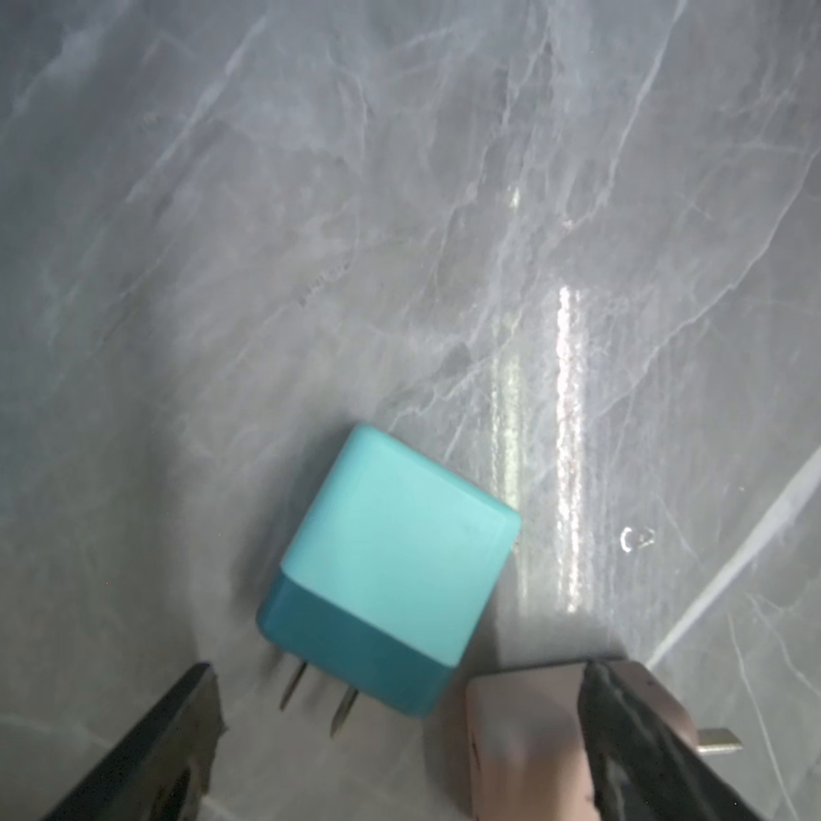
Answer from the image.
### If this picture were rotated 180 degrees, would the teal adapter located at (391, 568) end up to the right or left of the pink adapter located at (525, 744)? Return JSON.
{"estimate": "right"}

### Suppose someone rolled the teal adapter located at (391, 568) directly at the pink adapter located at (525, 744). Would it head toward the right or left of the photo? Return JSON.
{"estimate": "right"}

